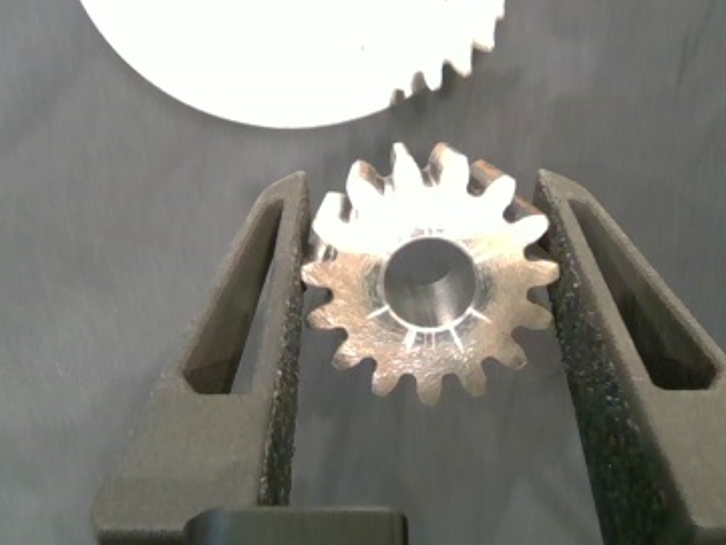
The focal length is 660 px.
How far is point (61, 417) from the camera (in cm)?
20.8
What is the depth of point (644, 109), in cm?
19.4
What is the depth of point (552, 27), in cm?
19.4
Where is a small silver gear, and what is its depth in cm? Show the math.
Pixel: (441, 292)
Edges: (322, 207), (512, 330)
Span in the image = sqrt((512 - 322)^2 + (330 - 207)^2) = 226 px
Real span ≈ 3.6 cm
Depth = focal length * real span / span in the image = 660 * 3.6 / 226 = 10.5 cm
